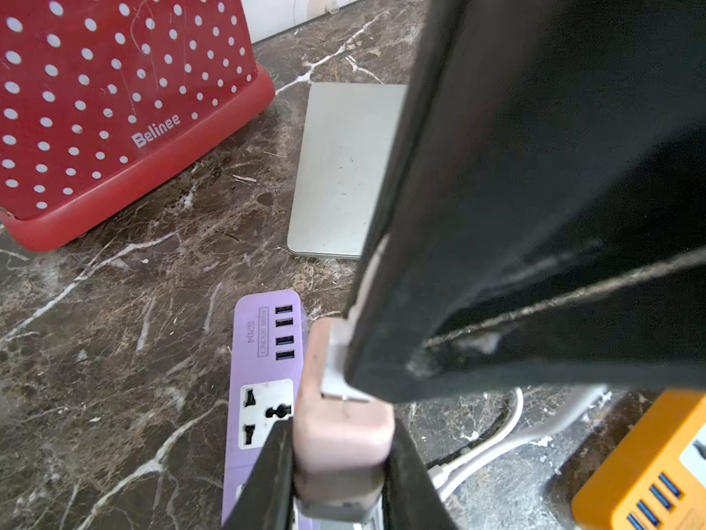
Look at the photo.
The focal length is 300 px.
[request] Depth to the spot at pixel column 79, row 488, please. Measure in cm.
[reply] 18.9 cm
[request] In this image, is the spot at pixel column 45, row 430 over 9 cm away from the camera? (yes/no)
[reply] yes
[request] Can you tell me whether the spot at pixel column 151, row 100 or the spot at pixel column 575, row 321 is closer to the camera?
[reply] the spot at pixel column 575, row 321
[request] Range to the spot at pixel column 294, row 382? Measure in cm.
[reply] 18.9 cm
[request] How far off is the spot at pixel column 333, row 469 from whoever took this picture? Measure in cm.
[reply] 7.5 cm
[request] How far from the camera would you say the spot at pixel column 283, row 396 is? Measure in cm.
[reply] 18.5 cm
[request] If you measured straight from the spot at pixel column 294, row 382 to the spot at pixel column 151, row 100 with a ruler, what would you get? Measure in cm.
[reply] 24.0 cm
